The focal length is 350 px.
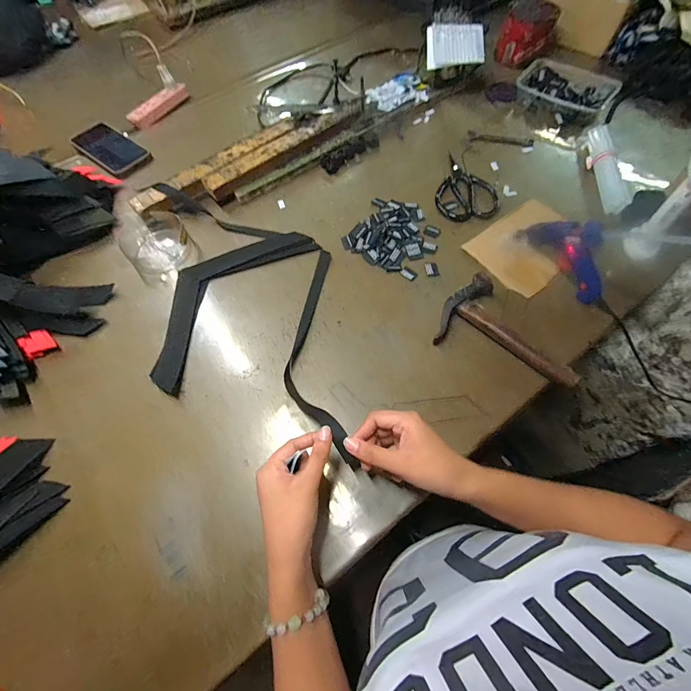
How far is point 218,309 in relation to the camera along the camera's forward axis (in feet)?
1.71

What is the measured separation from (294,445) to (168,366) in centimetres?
23.3

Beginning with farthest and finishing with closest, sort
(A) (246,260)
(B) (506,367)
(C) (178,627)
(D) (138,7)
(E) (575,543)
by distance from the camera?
1. (D) (138,7)
2. (A) (246,260)
3. (B) (506,367)
4. (C) (178,627)
5. (E) (575,543)

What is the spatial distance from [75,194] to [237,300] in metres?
0.33

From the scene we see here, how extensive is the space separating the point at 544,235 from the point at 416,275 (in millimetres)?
190

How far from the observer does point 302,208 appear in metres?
0.61

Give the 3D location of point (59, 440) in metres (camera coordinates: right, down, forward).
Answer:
(-0.358, 0.118, 0.440)

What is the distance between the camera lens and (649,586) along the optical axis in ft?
0.72

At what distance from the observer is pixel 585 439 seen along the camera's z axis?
2.573ft

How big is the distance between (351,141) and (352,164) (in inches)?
1.71

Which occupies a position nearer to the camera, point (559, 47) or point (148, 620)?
point (148, 620)

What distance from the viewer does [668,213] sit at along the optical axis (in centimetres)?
49.7

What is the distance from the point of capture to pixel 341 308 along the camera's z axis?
0.52m

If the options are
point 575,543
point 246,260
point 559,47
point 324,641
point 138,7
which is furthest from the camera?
point 138,7

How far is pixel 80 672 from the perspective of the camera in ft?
1.14

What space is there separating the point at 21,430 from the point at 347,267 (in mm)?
487

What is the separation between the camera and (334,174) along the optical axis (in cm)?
65.4

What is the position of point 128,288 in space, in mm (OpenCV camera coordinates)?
(-332, -88, 539)

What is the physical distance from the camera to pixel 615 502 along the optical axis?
0.34m

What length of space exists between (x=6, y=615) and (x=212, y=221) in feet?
1.82

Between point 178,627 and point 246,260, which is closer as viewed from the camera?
point 178,627

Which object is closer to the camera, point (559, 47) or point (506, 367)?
point (506, 367)

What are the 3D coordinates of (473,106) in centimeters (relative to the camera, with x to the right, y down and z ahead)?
(25.9, -48.2, 71.0)
